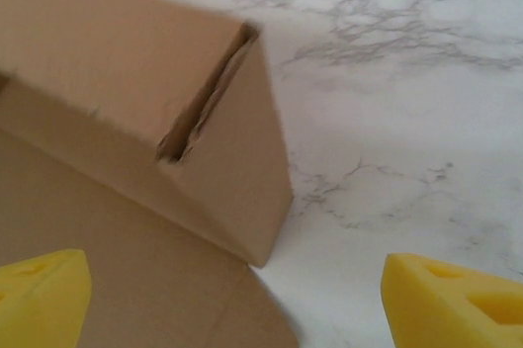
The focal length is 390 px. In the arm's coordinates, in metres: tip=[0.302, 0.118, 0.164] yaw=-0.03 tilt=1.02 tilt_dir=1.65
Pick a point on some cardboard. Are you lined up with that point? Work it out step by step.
Cardboard: at (157, 130)
Where the gripper would land if lowered vertically: (285, 329)
Gap right in the image: about -0.018 m
Gap up in the image: about 0.032 m
Image right, in the arm's axes = (cos(yaw), sin(yaw)) = (cos(-0.03), sin(-0.03)) = (1.000, -0.030)
Image up, in the arm's axes = (-sin(yaw), cos(yaw)) = (0.030, 1.000)
Move = gap right * image right + gap up * image up = -0.018 * (1.000, -0.030) + 0.032 * (0.030, 1.000) = (-0.017, 0.033) m
New position = tip + move = (0.302, 0.118) + (-0.017, 0.033) = (0.285, 0.151) m
Length of the move = sqrt((-0.017)^2 + 0.033^2) = 0.037 m
Lined up (within 0.02 m)? 0.037 >= 0.02, so no
